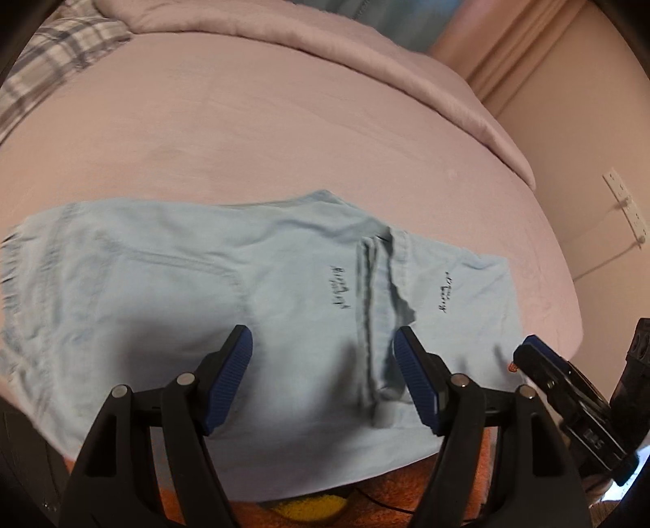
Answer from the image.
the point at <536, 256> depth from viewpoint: 0.396 metres
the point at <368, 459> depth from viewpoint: 0.118 metres
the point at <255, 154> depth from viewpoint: 0.202 metres
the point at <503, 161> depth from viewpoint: 0.654 metres
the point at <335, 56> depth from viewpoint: 0.439 metres
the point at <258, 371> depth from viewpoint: 0.121 metres
